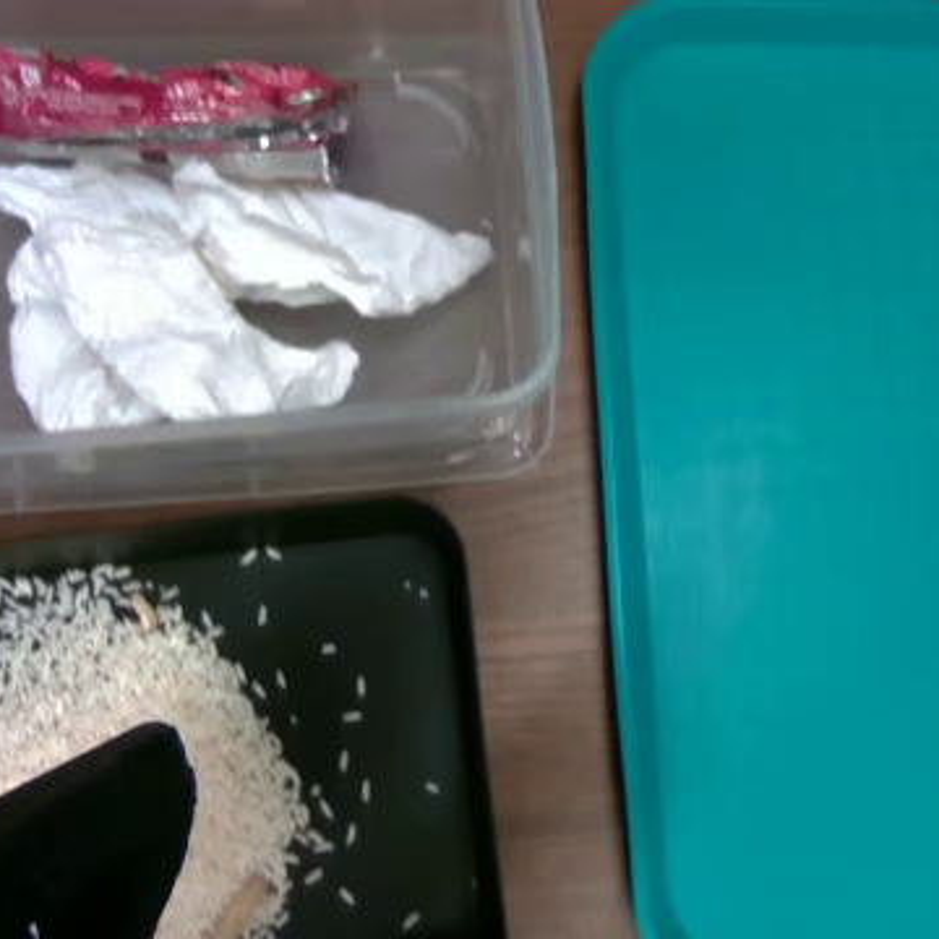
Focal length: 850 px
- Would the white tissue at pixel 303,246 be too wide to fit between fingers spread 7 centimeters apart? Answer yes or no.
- No
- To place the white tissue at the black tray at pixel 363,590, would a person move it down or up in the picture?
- Down
